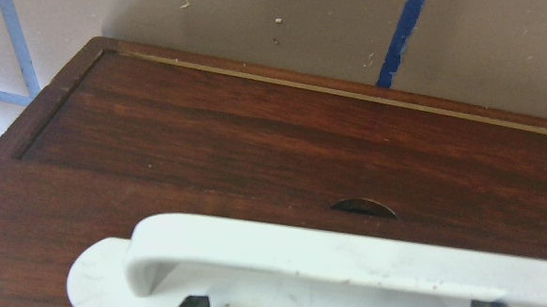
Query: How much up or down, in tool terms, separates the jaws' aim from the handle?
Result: Up by 1.9 centimeters.
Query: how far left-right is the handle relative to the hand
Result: Left by 0.4 centimeters.
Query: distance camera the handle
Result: 13.0 centimeters.
